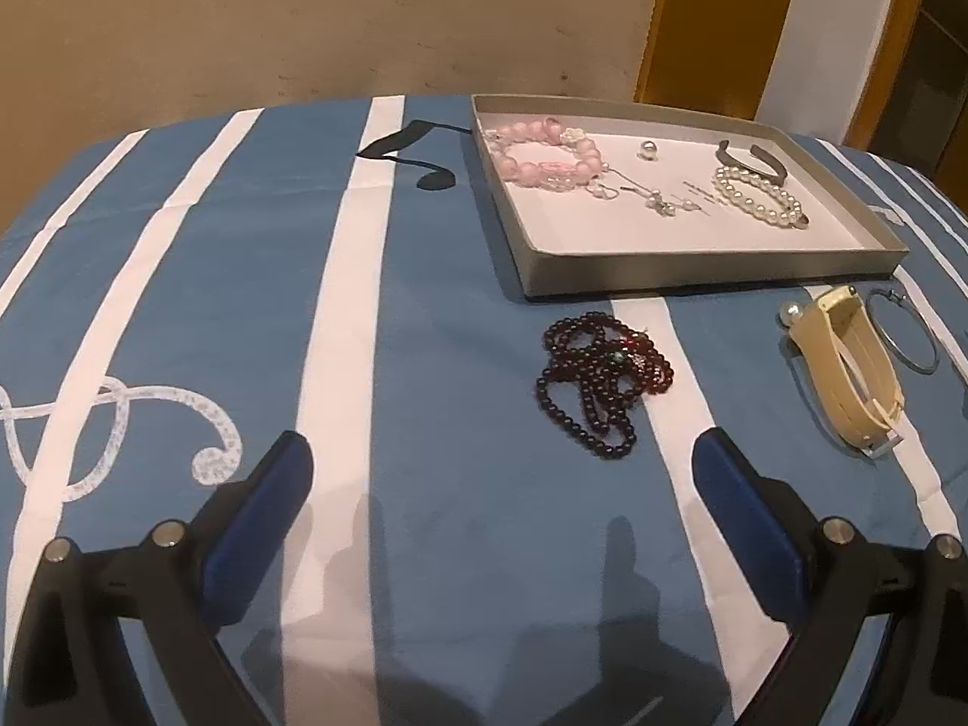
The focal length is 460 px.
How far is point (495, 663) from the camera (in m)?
0.104
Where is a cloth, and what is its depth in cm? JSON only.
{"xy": [431, 344], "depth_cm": 18.5}
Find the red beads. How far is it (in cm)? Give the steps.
Pixel: (604, 378)
Edge pixels: (543, 345), (636, 403)
Size in the image = √((636 - 543)² + (403 - 345)²) = 110 px
Physical size ≈ 4.4 cm
Depth = focal length · physical size / size in the image = 460 · 4.4 / 110 = 18.4 cm
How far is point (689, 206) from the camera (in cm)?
27.9
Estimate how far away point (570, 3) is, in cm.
37.7
